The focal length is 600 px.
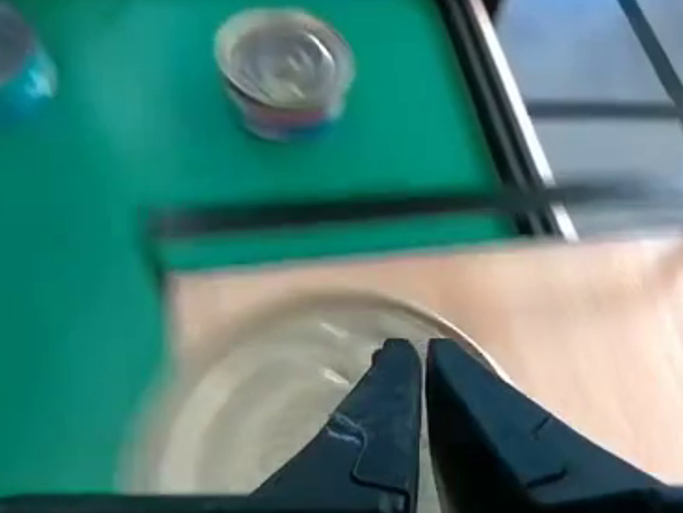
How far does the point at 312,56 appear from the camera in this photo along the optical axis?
0.399 meters

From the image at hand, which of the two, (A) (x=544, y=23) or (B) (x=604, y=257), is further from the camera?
(A) (x=544, y=23)

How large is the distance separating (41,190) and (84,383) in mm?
129

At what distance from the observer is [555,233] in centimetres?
38.0

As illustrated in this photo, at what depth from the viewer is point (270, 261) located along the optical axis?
366 millimetres

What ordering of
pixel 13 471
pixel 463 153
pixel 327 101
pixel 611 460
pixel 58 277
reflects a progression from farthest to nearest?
pixel 463 153 > pixel 327 101 > pixel 58 277 > pixel 13 471 > pixel 611 460

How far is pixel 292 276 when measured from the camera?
0.640ft

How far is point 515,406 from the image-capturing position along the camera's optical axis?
0.249ft

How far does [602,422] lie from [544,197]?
2.78 inches

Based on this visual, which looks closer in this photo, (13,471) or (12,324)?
(13,471)

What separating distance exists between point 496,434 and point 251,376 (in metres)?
0.117

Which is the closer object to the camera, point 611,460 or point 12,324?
point 611,460

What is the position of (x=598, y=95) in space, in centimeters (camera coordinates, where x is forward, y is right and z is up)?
(181.7, 79.0, 49.3)

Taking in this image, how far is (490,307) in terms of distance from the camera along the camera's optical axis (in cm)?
19.6

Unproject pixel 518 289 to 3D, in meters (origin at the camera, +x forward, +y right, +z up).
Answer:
(0.201, 0.060, -0.011)

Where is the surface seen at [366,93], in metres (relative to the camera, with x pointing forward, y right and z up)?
(0.448, 0.019, 0.120)

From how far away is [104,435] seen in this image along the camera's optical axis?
1.003 feet

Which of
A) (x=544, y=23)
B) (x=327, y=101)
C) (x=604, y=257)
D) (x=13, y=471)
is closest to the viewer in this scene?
(x=604, y=257)

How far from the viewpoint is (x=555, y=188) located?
182 millimetres

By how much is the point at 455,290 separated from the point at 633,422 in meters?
0.068

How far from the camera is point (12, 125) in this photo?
39.9cm

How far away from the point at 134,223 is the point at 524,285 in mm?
253

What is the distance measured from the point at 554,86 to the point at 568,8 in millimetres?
411
